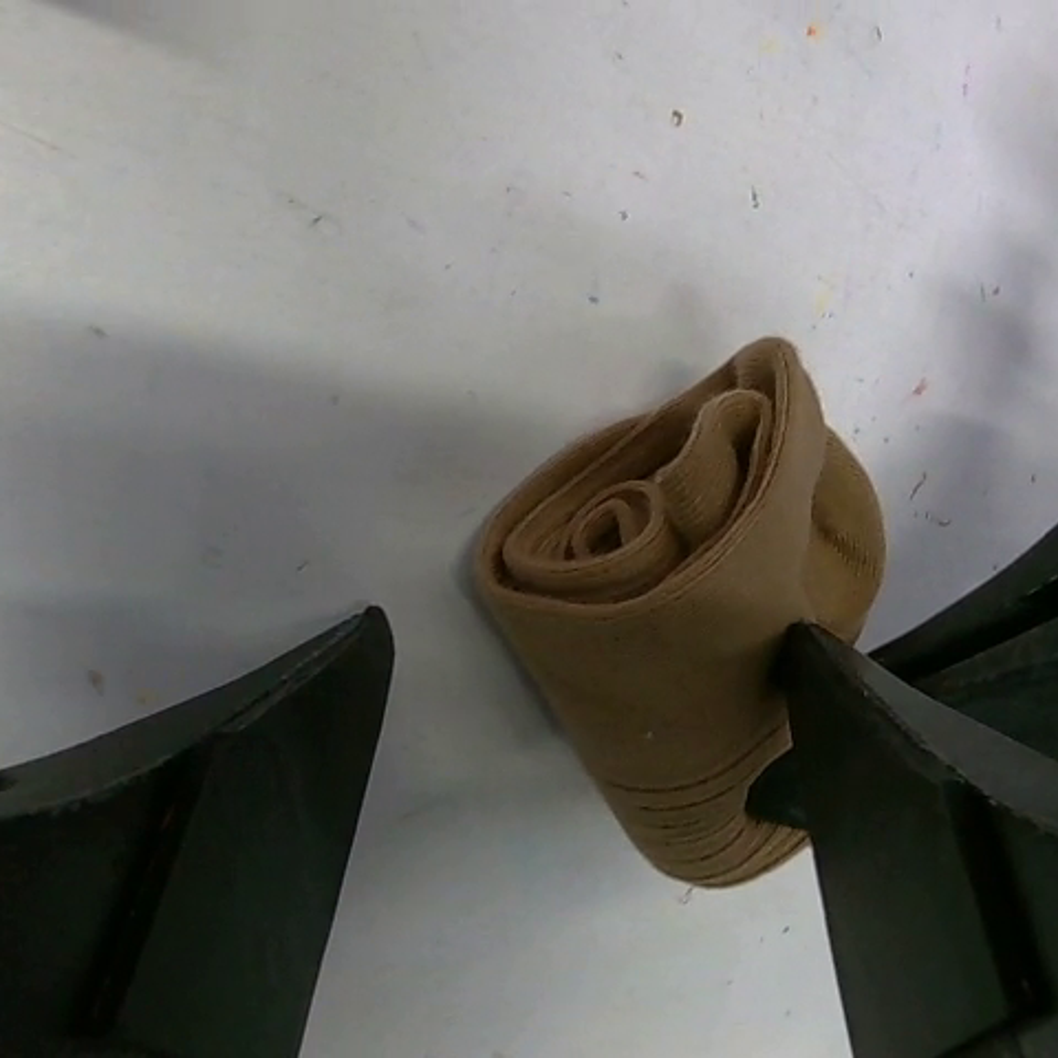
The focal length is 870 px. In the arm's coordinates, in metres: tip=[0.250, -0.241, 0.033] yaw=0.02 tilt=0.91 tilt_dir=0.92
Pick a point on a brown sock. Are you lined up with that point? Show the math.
Brown sock: pixel (649, 567)
Spot straight below the gripper: (584, 637)
Gap right in the picture ≈ 0.003 m
Gap up in the picture ≈ 0.015 m
Picture right, in the arm's axes = (cos(yaw), sin(yaw)) = (cos(0.02), sin(0.02)) = (1.000, 0.020)
Picture up, in the arm's axes = (-sin(yaw), cos(yaw)) = (-0.020, 1.000)
Move = gap right × picture right + gap up × picture up = 0.003 × (1.000, 0.020) + 0.015 × (-0.020, 1.000) = (0.003, 0.015) m
Target = tip + move = (0.250, -0.241) + (0.003, 0.015) = (0.253, -0.226) m
Length of the move = √(0.003² + 0.015²) = 0.015 m
Lined up (within 0.02 m)? 0.015 < 0.02, so yes
